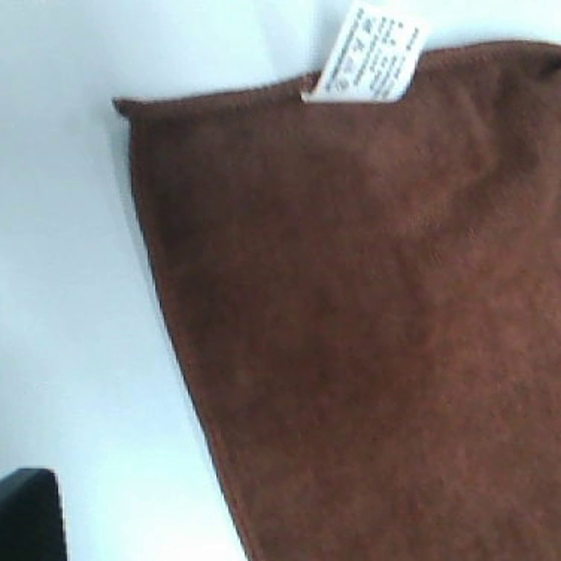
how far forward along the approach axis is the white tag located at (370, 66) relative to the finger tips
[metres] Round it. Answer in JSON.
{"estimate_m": 0.12}

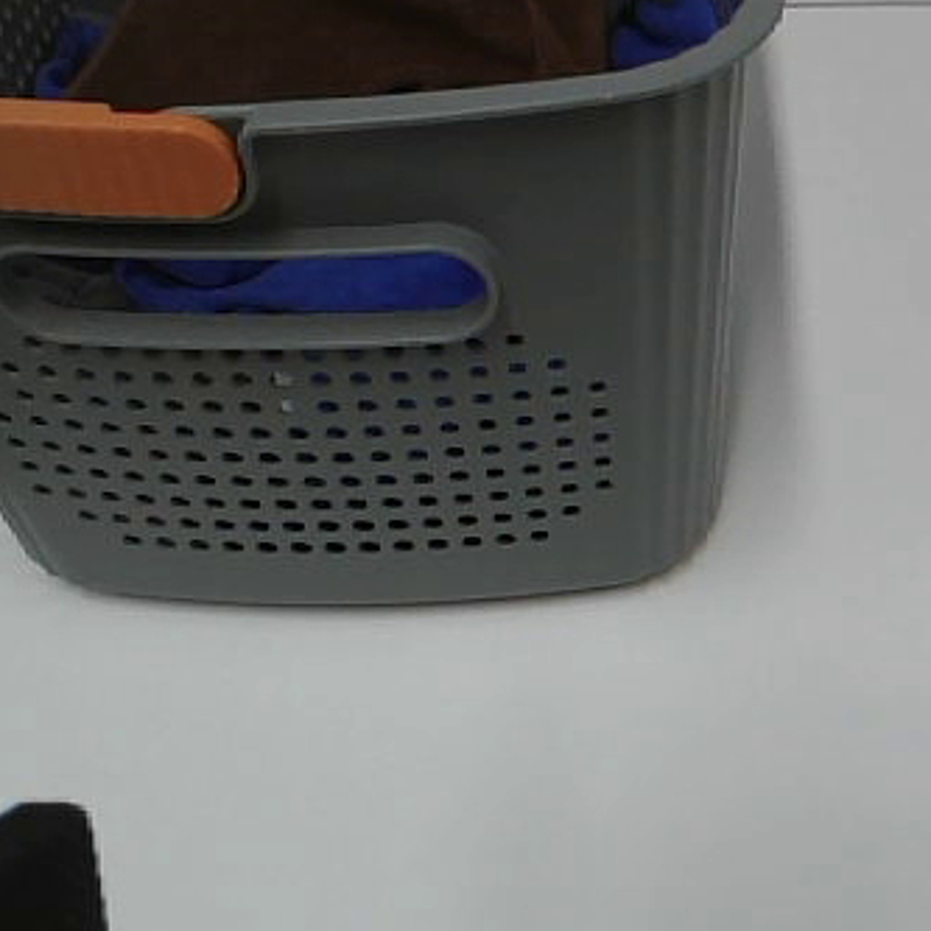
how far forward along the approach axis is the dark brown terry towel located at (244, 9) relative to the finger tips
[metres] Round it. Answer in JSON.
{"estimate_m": 0.40}

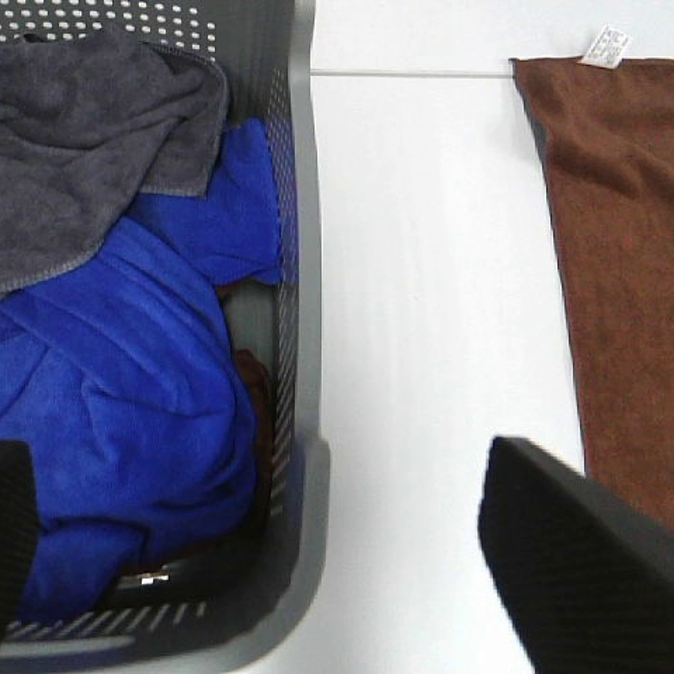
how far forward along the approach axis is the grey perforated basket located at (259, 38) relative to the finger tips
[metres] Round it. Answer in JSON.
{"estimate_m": 0.33}

